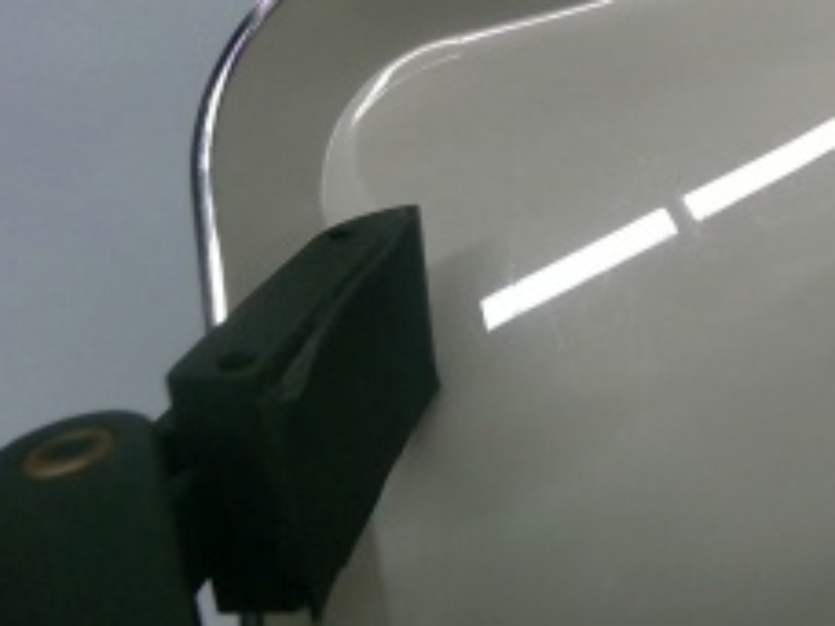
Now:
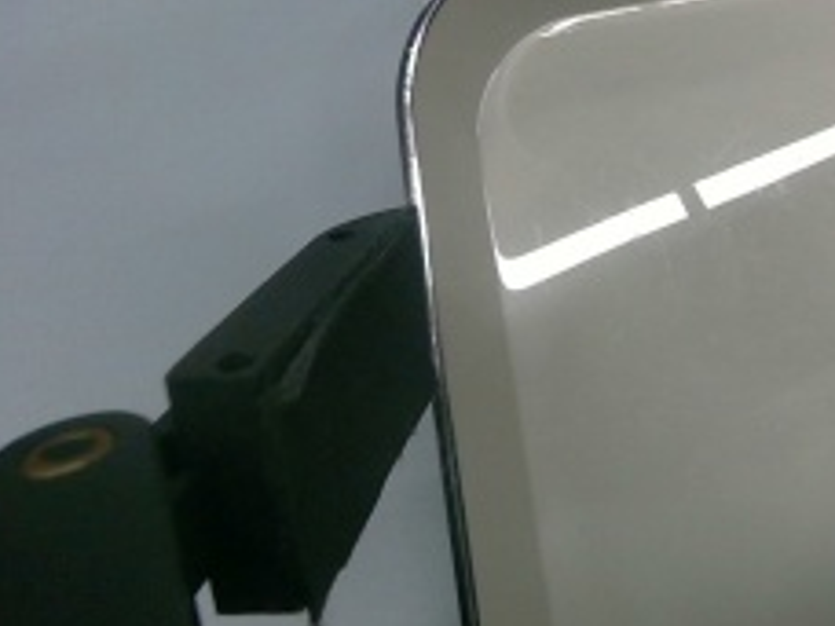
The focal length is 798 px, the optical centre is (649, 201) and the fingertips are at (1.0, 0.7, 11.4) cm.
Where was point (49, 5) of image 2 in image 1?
out of view
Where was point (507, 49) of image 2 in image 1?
[355, 90]
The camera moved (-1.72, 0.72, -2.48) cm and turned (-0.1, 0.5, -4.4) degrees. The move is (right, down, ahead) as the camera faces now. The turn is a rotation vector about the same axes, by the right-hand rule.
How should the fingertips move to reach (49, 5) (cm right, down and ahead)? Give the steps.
Same point in image 1: out of view, so can't triangulate
Estimated depth ≈ 15.8 cm
Right of the camera = (x - centre x) × depth / focal length = (49 - 649) × 15.8 / 798 = -11.9 cm
Down from the camera = (y - centre y) × depth / focal length = (5 - 201) × 15.8 / 798 = -3.9 cm
Offset = (right, down, depth) - fingertips = (-11.9, -3.9, 15.8) - (1.0, 0.7, 11.4) = (-12.9, -4.6, 4.4) cm
Would the fingertips close on that exact spot? no
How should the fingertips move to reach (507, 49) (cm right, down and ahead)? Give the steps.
Same point in image 1: (355, 90)
Lens distortion: small
Corrected for the turn = (355, 90) rotated by (0.1, -0.5, 4.4) degrees = (356, 66)
Parallax in x = 356 - 507 = -151 px
Pixels from centre = 356 - 649 = -293 px
Depth = (focal length × move right - pixels from centre × move ahead) / parallax = (798 × (-1.72) - (-293) × (-2.48)) / (-151) = (-1372.56 - 726.64) / (-151) = -2099.2 / (-151) = 13.9 cm
Right of the camera = (x - centre x) × depth / focal length = (507 - 649) × 13.9 / 798 = -2.5 cm
Down from the camera = (y - centre y) × depth / focal length = (49 - 201) × 13.9 / 798 = -2.6 cm
Offset = (right, down, depth) - fingertips = (-2.5, -2.6, 13.9) - (1.0, 0.7, 11.4) = (-3.5, -3.3, 2.5) cm
Would the fingertips close on that exact spot? no
